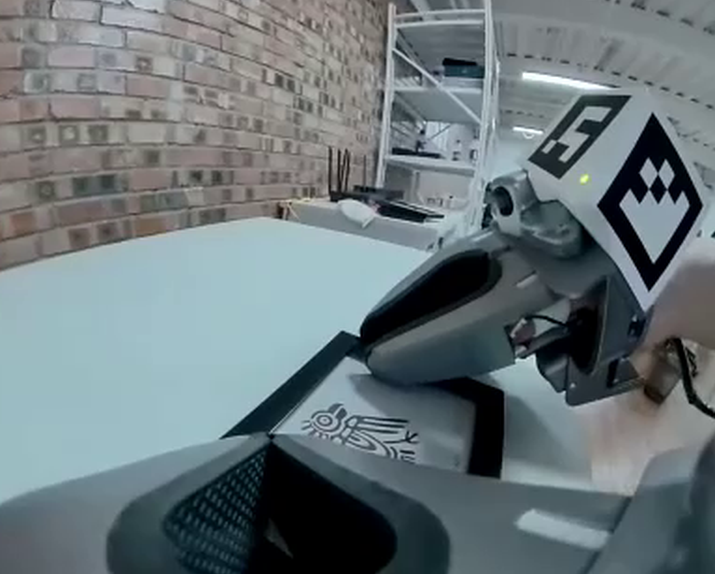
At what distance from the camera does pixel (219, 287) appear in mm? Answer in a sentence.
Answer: That's 261 mm.
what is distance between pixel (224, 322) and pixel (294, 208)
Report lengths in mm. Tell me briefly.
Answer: Estimated: 923 mm.
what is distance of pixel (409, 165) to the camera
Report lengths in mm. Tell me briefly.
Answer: About 1880 mm from the camera.
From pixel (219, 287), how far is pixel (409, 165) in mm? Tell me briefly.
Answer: 1878 mm
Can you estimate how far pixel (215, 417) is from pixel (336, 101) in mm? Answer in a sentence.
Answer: I get 1483 mm.
